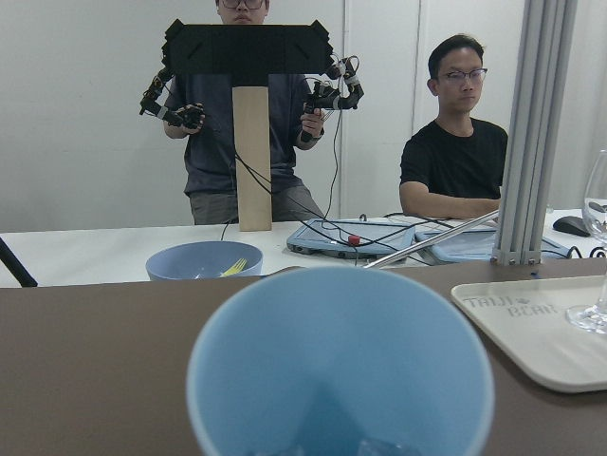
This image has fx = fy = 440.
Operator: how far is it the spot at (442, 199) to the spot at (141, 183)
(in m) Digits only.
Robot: 1.71
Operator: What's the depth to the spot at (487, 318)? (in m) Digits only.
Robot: 0.53
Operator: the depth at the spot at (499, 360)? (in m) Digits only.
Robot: 0.45
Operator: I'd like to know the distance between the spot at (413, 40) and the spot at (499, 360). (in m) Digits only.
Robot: 2.35
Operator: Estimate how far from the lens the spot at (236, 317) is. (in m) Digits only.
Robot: 0.19
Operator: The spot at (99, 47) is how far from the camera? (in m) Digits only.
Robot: 2.22
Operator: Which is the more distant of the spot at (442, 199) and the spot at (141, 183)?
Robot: spot at (141, 183)
